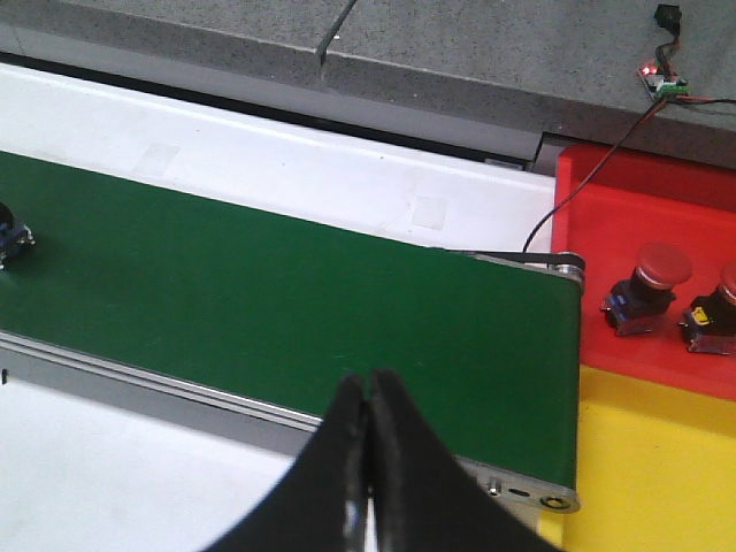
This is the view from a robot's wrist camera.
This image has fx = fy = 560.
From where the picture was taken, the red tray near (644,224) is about 528 millimeters away.
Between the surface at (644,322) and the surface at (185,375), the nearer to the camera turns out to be the surface at (185,375).
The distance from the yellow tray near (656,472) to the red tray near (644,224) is 237 millimeters.
